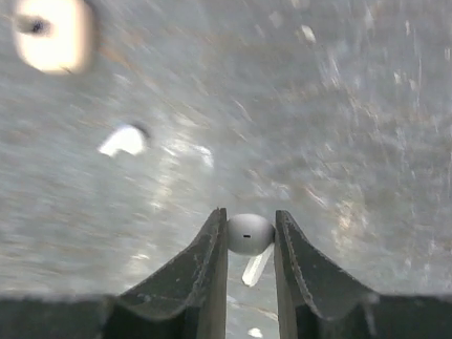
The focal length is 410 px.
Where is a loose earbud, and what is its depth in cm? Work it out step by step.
Pixel: (122, 140)
Edge pixels: (104, 140), (150, 138)
Span in pixels = sqrt((150 - 104)^2 + (140 - 138)^2) = 46 px
Actual span: about 3.2 cm
Distance = focal length * actual span / span in pixels = 410 * 3.2 / 46 = 28.5 cm
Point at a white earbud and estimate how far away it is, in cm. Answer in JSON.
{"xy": [250, 233], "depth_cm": 13.2}
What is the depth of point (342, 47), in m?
0.265
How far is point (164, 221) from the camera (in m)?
0.282
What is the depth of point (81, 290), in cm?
29.1
